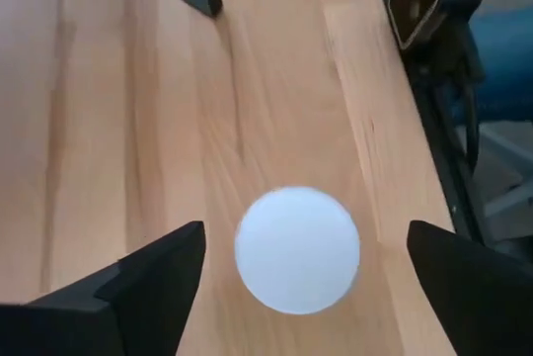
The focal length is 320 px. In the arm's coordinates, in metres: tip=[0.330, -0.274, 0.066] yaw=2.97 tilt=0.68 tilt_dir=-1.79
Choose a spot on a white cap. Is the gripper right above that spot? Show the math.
White cap: at (297, 241)
Where the gripper would land: (303, 238)
Error right in the picture ≈ -0.002 m
Error up in the picture ≈ -0.001 m
Picture right, in the arm's axes = (cos(yaw), sin(yaw)) = (cos(2.97), sin(2.97)) = (-0.985, 0.171)
Picture up, in the arm's axes = (-sin(yaw), cos(yaw)) = (-0.171, -0.985)
Move = error right × picture right + error up × picture up = -0.002 × (-0.985, 0.171) + (-0.001) × (-0.171, -0.985) = (0.002, 0.001) m
New position = tip + move = (0.330, -0.274) + (0.002, 0.001) = (0.332, -0.273) m
Length of the move = √(0.002² + 0.001²) = 0.002 m
Lined up (within 0.02 m)? 0.002 < 0.02, so yes
